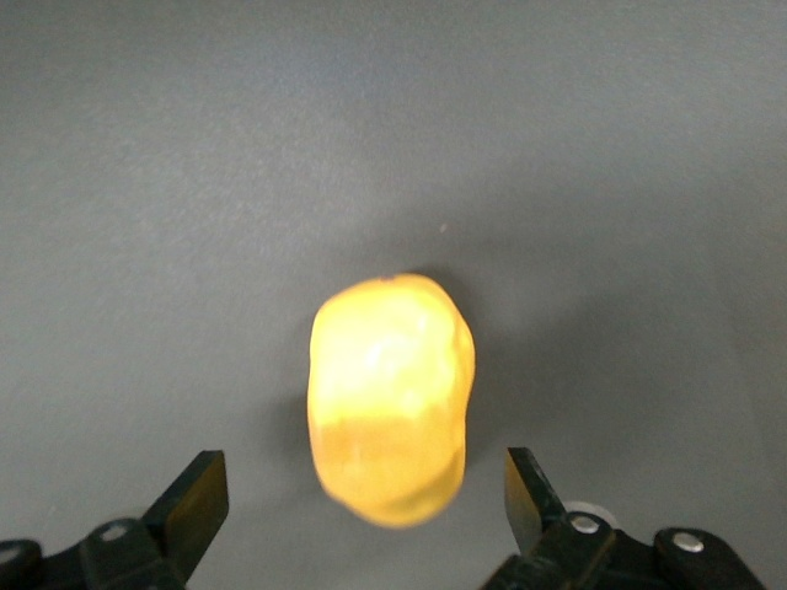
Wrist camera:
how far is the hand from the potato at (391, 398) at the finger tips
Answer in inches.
1.3 in

